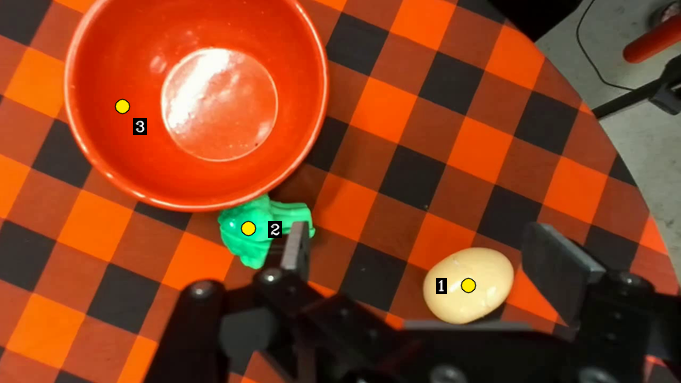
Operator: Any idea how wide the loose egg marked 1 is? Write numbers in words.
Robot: Four centimetres.
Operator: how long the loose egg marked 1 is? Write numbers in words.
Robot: Six centimetres.
